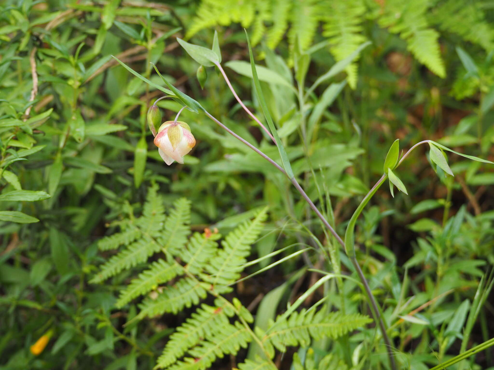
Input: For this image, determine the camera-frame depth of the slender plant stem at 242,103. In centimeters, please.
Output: 35.6
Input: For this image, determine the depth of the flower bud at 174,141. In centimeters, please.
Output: 32.0
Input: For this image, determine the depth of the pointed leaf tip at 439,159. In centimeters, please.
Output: 30.3
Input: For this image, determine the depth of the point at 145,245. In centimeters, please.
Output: 44.0
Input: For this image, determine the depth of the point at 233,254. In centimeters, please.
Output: 42.0
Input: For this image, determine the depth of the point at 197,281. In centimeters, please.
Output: 42.7
